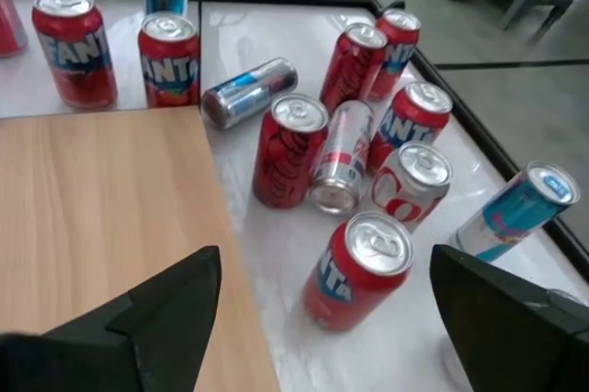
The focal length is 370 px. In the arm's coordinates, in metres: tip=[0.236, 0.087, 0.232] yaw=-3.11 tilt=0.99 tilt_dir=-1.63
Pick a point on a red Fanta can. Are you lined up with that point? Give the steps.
Red Fanta can: pixel (168, 39)
Where the gripper would land if lowered vertically: (270, 381)
Gap right in the image ~ -0.123 m
Gap up in the image ~ 0.296 m
Image right, in the arm's axes = (cos(yaw), sin(yaw)) = (cos(-3.11), sin(-3.11)) = (-1.000, -0.032)
Image up, in the arm's axes = (-sin(yaw), cos(yaw)) = (0.032, -1.000)
Move = gap right * image right + gap up * image up = -0.123 * (-1.000, -0.032) + 0.296 * (0.032, -1.000) = (0.132, -0.292) m
New position = tip + move = (0.236, 0.087) + (0.132, -0.292) = (0.368, -0.205) m
Distance to move = sqrt(0.132**2 + (-0.292)**2) = 0.320 m
Lined up (within 0.02 m)? 0.320 >= 0.02, so no
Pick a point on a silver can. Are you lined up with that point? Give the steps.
Silver can: pixel (241, 97)
Where the gripper would land if lowered vertically: (270, 381)
Gap right in the image ~ -0.050 m
Gap up in the image ~ 0.323 m
Image right, in the arm's axes = (cos(yaw), sin(yaw)) = (cos(-3.11), sin(-3.11)) = (-1.000, -0.032)
Image up, in the arm's axes = (-sin(yaw), cos(yaw)) = (0.032, -1.000)
Move = gap right * image right + gap up * image up = -0.050 * (-1.000, -0.032) + 0.323 * (0.032, -1.000) = (0.060, -0.321) m
New position = tip + move = (0.236, 0.087) + (0.060, -0.321) = (0.296, -0.234) m
Distance to move = sqrt(0.060**2 + (-0.321)**2) = 0.327 m
Lined up (within 0.02 m)? 0.327 >= 0.02, so no
